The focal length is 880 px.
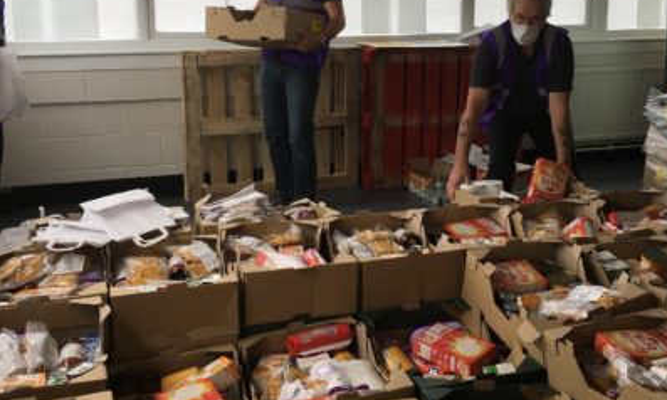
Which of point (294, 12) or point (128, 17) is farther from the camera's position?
point (128, 17)

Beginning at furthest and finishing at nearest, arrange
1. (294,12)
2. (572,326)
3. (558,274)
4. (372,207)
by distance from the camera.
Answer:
(372,207) → (294,12) → (558,274) → (572,326)

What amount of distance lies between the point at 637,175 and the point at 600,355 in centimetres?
479

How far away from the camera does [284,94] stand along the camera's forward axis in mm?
4829

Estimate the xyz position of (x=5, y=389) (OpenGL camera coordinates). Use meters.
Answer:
(-0.68, -0.39, -1.90)

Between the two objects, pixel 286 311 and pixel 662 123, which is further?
pixel 662 123

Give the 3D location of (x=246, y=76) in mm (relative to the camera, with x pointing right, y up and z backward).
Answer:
(-567, 806, -5752)

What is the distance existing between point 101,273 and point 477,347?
1130mm

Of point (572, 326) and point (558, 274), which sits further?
point (558, 274)

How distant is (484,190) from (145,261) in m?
1.21

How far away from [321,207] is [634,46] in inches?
188

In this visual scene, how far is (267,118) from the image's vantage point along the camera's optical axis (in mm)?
4875

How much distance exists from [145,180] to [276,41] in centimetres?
196

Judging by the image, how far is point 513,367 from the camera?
6.78ft

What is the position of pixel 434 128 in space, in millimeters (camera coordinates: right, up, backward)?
(713, 505, -6149)

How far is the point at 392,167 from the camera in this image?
20.1 ft

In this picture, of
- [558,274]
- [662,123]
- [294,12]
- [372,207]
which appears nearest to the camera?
[558,274]

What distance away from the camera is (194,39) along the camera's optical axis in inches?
234

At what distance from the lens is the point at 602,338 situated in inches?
80.3

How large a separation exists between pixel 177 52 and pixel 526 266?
393 cm

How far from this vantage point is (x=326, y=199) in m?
5.93

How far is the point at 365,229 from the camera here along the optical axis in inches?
111

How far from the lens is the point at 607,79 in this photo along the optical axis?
682 centimetres
